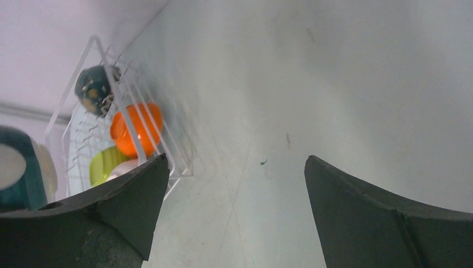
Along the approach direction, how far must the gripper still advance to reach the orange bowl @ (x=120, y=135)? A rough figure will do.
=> 18 cm
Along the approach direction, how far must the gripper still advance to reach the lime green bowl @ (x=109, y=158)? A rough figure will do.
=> 18 cm
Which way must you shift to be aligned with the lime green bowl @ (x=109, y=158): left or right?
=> Left
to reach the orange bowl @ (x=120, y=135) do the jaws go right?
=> No
